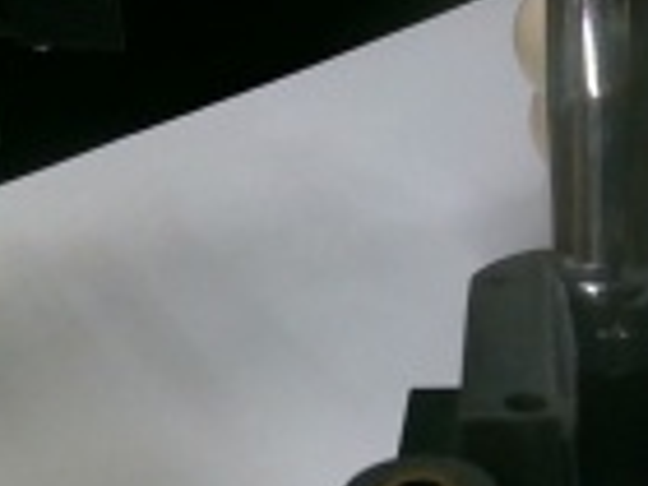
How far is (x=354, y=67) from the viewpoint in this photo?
594 mm

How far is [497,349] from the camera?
0.08 m

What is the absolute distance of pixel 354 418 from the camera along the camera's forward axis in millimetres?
334

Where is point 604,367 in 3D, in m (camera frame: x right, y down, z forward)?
(0.024, 0.011, 0.085)

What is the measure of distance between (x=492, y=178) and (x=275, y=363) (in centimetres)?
13.3

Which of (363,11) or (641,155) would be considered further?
(363,11)

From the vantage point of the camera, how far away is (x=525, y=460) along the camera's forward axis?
0.07 metres

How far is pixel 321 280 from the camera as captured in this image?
1.351 ft

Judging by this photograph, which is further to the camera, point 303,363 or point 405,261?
point 405,261

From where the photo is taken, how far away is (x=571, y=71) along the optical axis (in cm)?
8.1

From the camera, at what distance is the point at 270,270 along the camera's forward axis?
0.43 metres

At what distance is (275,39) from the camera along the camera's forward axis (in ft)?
3.17

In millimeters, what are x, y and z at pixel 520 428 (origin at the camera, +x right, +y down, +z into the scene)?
(14, 13, 72)

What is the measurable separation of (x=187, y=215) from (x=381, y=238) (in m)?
0.11

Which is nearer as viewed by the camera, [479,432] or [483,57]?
[479,432]

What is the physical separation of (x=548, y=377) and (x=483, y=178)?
0.37 meters

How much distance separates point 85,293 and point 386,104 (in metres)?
0.18

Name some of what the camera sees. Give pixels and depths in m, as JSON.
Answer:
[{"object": "chrome handle", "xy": [613, 76], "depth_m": 0.079}]
